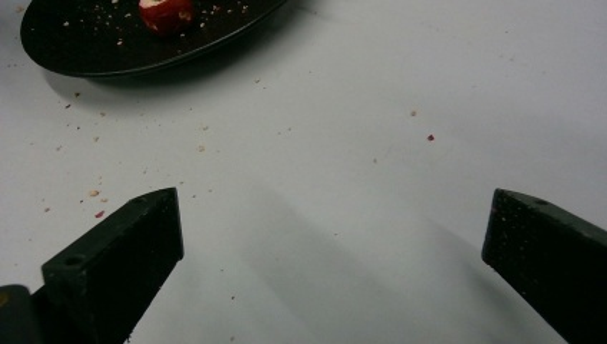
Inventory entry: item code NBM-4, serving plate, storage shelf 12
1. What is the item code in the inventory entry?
NBM-4
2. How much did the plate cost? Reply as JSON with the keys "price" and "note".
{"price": null, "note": "The photo doesn't show what the plate cost, so I can't tell."}
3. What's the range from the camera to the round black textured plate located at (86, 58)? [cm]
approximately 18.2 cm
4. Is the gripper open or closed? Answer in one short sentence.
The gripper is open.
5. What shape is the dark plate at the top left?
Round
